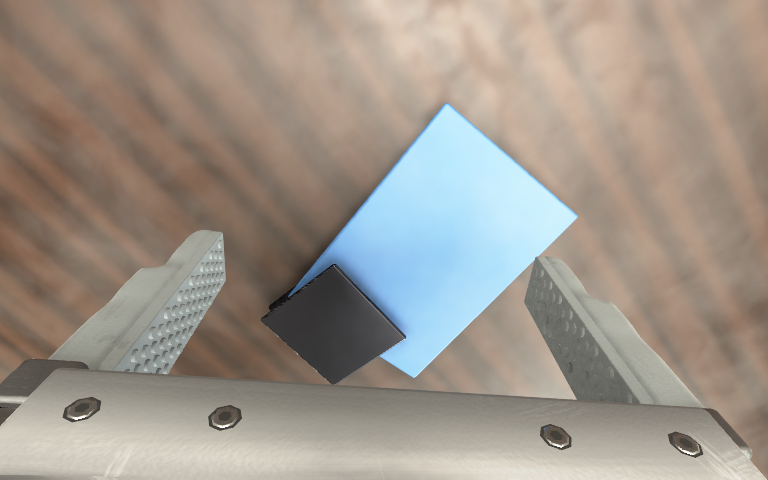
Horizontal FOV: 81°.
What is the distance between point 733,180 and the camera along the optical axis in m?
0.221

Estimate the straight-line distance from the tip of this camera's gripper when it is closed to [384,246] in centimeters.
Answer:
6.7

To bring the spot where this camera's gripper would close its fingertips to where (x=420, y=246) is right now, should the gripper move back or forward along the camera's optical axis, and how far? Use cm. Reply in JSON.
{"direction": "forward", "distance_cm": 6.7}

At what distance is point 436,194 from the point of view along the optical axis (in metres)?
0.220

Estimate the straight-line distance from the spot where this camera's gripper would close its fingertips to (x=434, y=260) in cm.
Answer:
7.6

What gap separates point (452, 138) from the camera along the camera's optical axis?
0.687 ft

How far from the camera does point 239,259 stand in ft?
0.793

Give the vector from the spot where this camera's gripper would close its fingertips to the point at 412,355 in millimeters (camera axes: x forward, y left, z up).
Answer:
(94, -18, -56)

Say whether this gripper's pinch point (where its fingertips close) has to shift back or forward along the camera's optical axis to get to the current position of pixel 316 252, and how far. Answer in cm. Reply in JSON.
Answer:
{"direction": "forward", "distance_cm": 7.6}

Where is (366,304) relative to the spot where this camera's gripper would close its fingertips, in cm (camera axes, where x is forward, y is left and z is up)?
(7.4, 0.8, -2.4)

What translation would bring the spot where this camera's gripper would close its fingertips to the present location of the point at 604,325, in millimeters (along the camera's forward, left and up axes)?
(-41, -62, -13)

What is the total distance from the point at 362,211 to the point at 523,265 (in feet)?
0.295

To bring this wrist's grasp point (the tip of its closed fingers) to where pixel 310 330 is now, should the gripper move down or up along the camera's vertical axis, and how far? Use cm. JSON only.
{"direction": "down", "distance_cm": 3.9}

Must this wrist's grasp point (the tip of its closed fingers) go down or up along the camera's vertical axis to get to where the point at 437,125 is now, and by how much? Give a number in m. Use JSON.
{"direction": "up", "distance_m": 0.063}

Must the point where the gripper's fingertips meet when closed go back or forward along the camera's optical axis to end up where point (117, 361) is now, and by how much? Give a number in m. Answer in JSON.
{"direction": "back", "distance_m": 0.069}

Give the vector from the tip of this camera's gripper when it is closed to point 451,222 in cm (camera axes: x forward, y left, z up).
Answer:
(6.2, -3.6, 1.9)

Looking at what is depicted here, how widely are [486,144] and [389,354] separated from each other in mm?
128

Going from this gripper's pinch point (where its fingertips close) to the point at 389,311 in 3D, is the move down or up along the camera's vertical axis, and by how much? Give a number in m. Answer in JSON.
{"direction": "down", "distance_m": 0.029}

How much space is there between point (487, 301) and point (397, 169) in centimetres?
8.9

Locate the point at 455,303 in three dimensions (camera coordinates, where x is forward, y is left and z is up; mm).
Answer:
(245, -39, -35)
